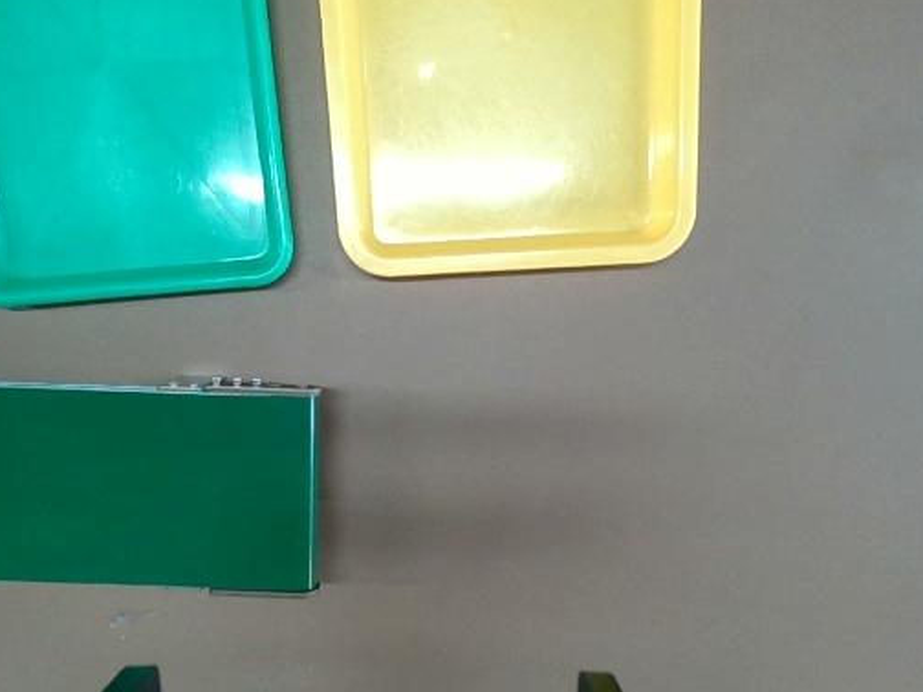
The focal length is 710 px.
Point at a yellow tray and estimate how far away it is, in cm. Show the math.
Pixel: (510, 127)
Edge pixels: (330, 133), (698, 133)
Size in pixels = 698 - 330 = 368 px
Physical size ≈ 26.7 cm
Distance = focal length · physical size / size in pixels = 710 · 26.7 / 368 = 51.5 cm
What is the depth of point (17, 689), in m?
0.623
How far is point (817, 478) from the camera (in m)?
0.584
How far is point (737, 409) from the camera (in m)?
0.572
